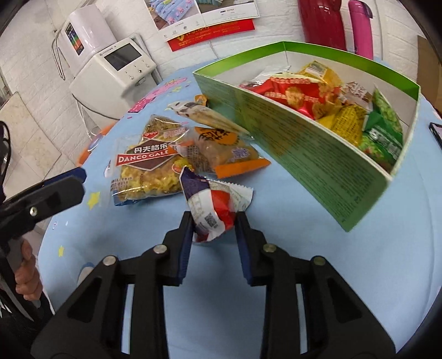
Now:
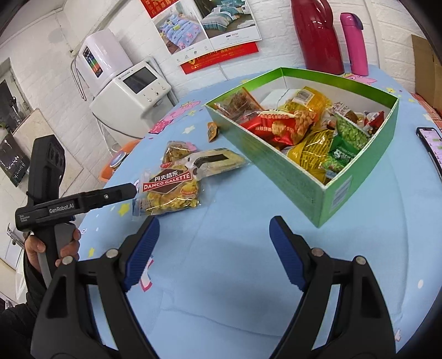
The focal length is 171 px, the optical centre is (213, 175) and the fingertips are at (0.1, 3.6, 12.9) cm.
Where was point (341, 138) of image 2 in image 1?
[380, 115]
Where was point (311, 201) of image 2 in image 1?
[355, 197]
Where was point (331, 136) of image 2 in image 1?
[362, 113]
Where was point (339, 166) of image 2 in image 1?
[377, 151]
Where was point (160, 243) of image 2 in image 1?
[139, 236]
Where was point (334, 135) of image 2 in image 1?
[369, 111]
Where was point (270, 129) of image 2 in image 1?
[284, 97]
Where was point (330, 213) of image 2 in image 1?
[367, 213]
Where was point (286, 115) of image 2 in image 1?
[306, 79]
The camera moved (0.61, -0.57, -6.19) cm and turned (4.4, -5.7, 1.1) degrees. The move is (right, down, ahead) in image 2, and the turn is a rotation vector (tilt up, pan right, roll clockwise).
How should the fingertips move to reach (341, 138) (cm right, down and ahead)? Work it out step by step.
In image 1: (380, 115)
Lens distortion: too large to triangulate
Depth by eye ≈ 12.6 cm
Right of the camera ≈ 12.1 cm
Down from the camera ≈ -3.5 cm
Offset = (right, down, depth) − fingertips = (12.1, -3.5, 12.6) − (0.1, 3.6, 12.9) = (12.0, -7.1, -0.3) cm
Is that point where the fingertips would close? no
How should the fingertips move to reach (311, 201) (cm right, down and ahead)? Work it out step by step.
In image 1: (355, 197)
Lens distortion: too large to triangulate
Depth by eye ≈ 12.5 cm
Right of the camera ≈ 8.2 cm
Down from the camera ≈ 2.2 cm
Offset = (right, down, depth) − fingertips = (8.2, 2.2, 12.5) − (0.1, 3.6, 12.9) = (8.1, -1.4, -0.4) cm
Is that point where the fingertips would close? no
